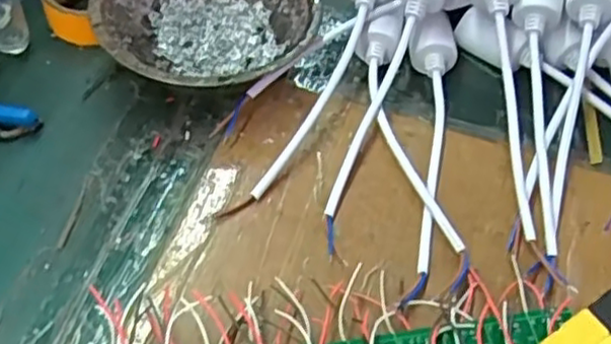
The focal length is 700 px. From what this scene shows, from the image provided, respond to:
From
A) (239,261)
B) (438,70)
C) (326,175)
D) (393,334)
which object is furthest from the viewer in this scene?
(438,70)

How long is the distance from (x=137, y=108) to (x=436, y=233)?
181 millimetres

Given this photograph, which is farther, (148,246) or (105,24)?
(105,24)

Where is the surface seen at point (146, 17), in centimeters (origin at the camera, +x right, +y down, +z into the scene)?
(-9.8, -9.5, 43.4)

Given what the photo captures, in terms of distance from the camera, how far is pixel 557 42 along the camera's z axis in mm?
421

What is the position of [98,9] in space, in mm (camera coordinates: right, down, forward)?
(-114, -90, 389)

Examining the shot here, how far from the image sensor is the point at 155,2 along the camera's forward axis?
17.26 inches

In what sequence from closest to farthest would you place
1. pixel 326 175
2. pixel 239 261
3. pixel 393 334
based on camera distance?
pixel 393 334 → pixel 239 261 → pixel 326 175

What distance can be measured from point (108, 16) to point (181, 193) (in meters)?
0.116

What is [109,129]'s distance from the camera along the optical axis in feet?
1.275

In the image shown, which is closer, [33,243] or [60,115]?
[33,243]

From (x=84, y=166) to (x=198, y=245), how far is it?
8.0 cm

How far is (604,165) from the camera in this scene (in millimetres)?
395

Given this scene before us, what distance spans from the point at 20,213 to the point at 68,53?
11.8cm

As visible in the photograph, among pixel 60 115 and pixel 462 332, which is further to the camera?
pixel 60 115

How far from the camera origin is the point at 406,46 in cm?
40.8

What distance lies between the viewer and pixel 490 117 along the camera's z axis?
0.415m

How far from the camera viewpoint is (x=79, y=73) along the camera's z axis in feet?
1.358

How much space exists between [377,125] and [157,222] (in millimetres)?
131

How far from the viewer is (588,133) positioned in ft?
1.332

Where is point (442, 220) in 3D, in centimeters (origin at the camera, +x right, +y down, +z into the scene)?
(6.9, 2.4, 35.1)

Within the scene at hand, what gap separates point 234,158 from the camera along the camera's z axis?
38.0 cm

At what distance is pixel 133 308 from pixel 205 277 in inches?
1.83
